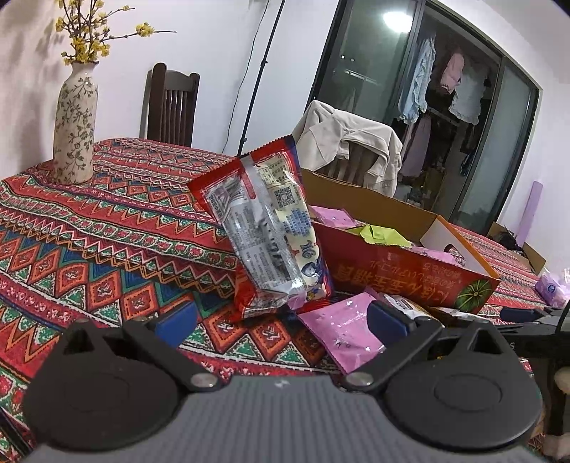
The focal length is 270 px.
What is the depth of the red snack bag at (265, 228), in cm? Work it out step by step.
Real size ≈ 13.7 cm
Edge pixels: (239, 158), (296, 309)
Size in pixels = sqrt((296 - 239)^2 + (309 - 158)^2) = 161 px
Distance from the camera = focal length * real size / size in pixels = 270 * 13.7 / 161 = 23.0 cm
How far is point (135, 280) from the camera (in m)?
0.208
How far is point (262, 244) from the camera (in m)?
0.209
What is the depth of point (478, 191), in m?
2.206
